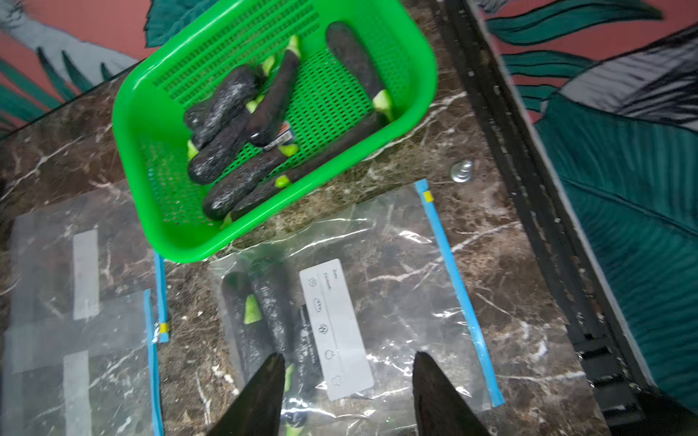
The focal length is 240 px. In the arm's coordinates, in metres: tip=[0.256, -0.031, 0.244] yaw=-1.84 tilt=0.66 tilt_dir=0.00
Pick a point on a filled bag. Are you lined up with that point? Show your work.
Filled bag: at (408, 265)
Going straight down, the gripper lands at: (382, 297)
Error right in the image ≈ 0.033 m
Error up in the image ≈ 0.040 m
Image right, in the arm's axes = (cos(yaw), sin(yaw)) = (cos(-1.84), sin(-1.84)) = (-0.266, -0.964)
Image up, in the arm's axes = (-sin(yaw), cos(yaw)) = (0.964, -0.266)
Move = error right × image right + error up × image up = 0.033 × (-0.266, -0.964) + 0.040 × (0.964, -0.266) = (0.030, -0.042) m
New position = tip + move = (0.256, -0.031) + (0.030, -0.042) = (0.286, -0.073) m
Distance to move = √(0.030² + (-0.042)²) = 0.052 m
Lined up (within 0.02 m)? 0.052 ≥ 0.02, so no
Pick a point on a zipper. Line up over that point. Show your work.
Zipper: at (461, 298)
Going straight down, the gripper lands at: (382, 297)
Error right in the image ≈ 0.097 m
Error up in the image ≈ 0.002 m
Image right, in the arm's axes = (cos(yaw), sin(yaw)) = (cos(-1.84), sin(-1.84)) = (-0.266, -0.964)
Image up, in the arm's axes = (-sin(yaw), cos(yaw)) = (0.964, -0.266)
Move = error right × image right + error up × image up = 0.097 × (-0.266, -0.964) + 0.002 × (0.964, -0.266) = (-0.024, -0.094) m
New position = tip + move = (0.256, -0.031) + (-0.024, -0.094) = (0.232, -0.125) m
Distance to move = √((-0.024)² + (-0.094)²) = 0.097 m
Lined up to begin with (within 0.02 m)? 0.097 ≥ 0.02, so no
